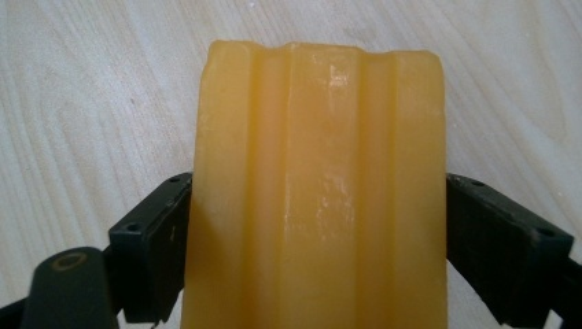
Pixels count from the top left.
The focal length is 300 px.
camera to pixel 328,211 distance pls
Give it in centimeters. About 6.9 centimeters.
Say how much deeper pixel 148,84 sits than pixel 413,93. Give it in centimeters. About 3.3 centimeters.
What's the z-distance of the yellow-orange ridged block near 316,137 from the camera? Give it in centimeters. About 7.1 centimeters.
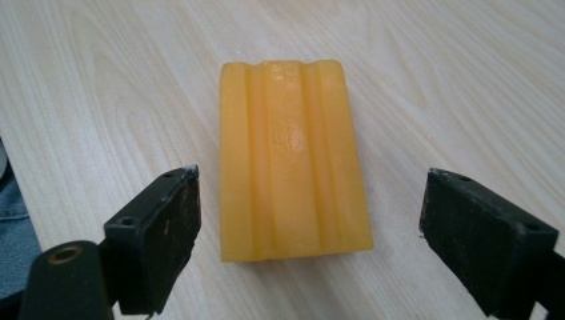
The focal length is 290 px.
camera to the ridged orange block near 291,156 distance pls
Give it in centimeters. About 14.7 centimeters.
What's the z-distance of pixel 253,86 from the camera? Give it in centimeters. About 16.0 centimeters.
